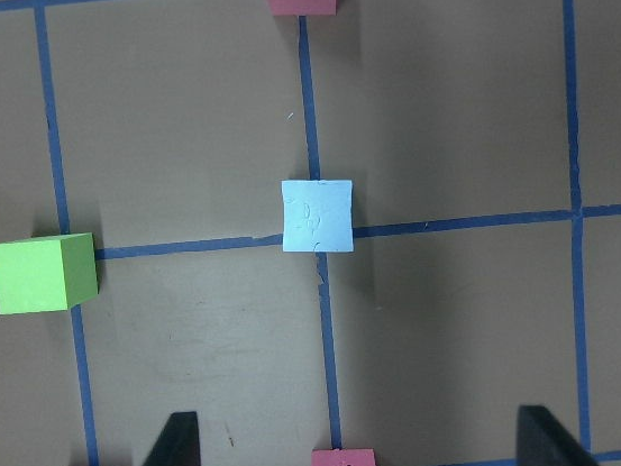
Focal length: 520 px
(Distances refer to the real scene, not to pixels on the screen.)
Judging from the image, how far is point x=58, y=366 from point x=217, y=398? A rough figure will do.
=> 6 inches
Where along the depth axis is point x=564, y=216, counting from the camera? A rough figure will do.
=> 19 inches
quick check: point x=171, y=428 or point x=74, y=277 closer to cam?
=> point x=171, y=428
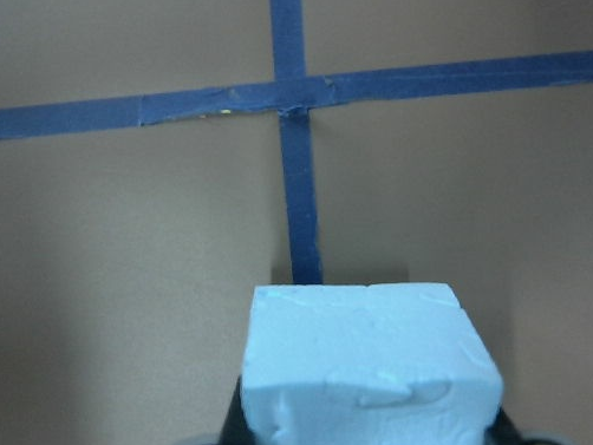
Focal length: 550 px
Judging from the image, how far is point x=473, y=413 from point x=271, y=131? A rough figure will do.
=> 4 inches
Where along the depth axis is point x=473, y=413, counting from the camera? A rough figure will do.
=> 5 inches
